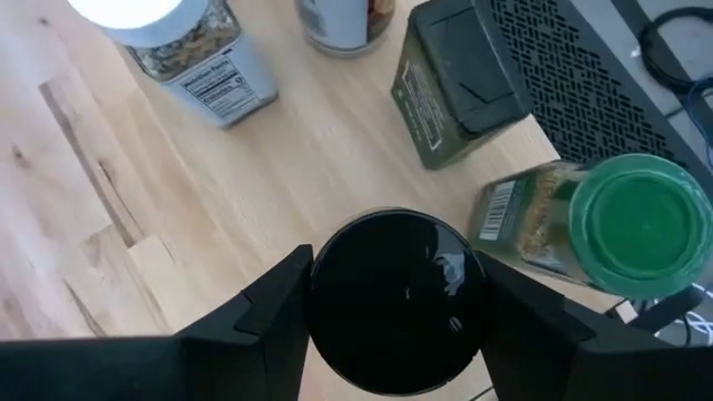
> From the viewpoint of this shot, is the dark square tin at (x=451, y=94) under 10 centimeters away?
nope
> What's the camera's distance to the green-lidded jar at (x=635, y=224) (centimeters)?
It's 10.9 centimeters away.
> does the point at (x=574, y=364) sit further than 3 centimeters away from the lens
yep
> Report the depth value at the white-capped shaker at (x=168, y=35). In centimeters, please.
It's 12.0 centimeters away.
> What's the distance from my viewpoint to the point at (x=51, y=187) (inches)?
Estimated at 14.4 inches.
